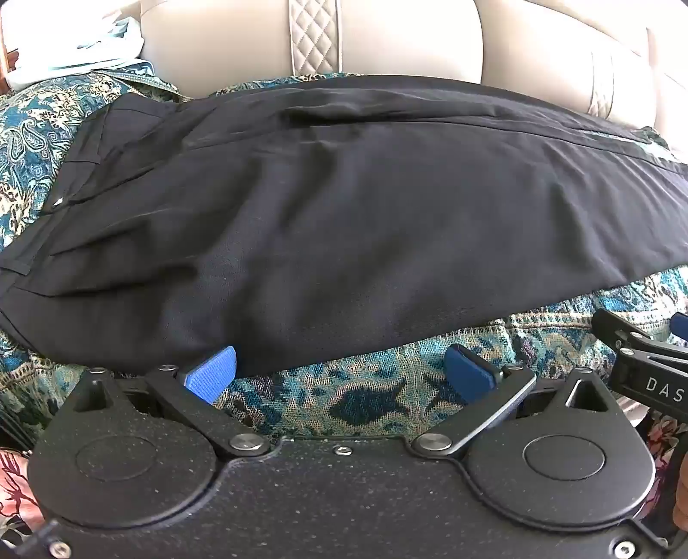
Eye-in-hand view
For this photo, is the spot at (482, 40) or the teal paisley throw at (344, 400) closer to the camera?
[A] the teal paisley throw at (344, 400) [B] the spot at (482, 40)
A

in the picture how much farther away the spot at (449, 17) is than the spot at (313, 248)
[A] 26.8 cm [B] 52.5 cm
A

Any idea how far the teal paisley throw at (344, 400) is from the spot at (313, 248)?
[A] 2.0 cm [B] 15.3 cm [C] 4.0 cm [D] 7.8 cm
D

